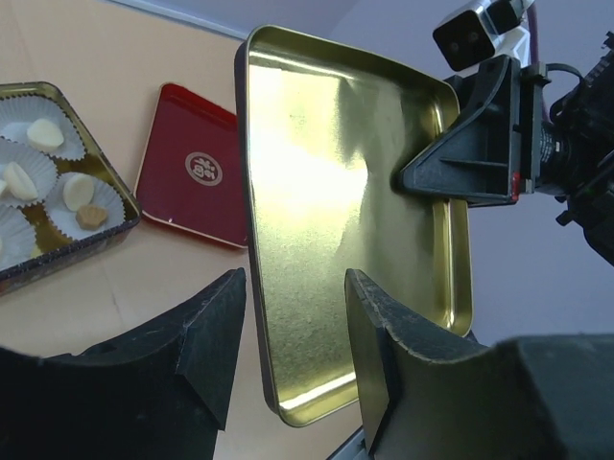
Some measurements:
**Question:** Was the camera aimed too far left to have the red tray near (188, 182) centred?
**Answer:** no

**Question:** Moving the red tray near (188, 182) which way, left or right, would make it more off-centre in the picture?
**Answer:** left

